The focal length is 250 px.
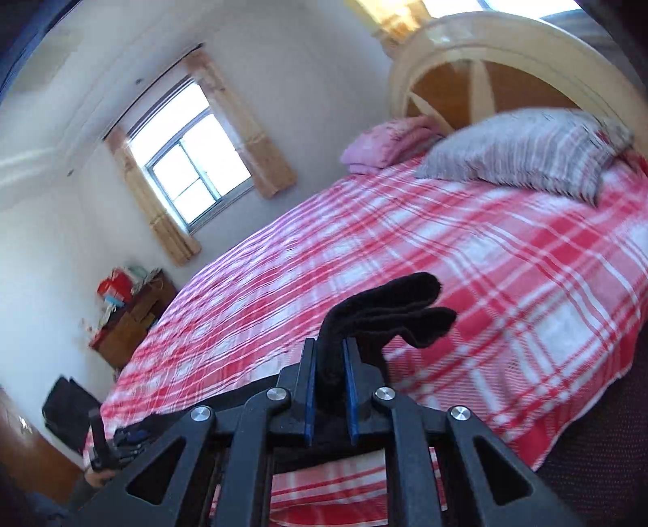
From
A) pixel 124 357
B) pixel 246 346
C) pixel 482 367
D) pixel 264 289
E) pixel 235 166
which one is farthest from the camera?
pixel 235 166

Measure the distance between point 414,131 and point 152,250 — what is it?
294.3cm

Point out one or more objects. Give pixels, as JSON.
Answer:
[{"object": "cream arched wooden headboard", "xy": [506, 53]}]

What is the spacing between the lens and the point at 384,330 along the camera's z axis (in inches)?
5.73

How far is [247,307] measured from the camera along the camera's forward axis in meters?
0.62

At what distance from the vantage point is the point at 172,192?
2289 millimetres

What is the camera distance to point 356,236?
61.7 cm

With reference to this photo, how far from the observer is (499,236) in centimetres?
25.3

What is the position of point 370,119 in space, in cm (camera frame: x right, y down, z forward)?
(42.8, -154.2, 202.7)

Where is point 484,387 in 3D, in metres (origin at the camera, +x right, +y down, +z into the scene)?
(0.111, 0.076, 0.137)

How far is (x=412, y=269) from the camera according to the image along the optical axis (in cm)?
33.9

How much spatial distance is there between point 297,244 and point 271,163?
5.318 ft

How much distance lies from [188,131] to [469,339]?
9.461ft

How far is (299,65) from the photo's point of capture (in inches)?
68.59

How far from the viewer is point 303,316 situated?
42.4 centimetres

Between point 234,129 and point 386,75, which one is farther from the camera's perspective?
point 234,129

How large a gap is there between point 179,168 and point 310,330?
272.8 cm

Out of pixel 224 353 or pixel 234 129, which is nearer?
pixel 224 353
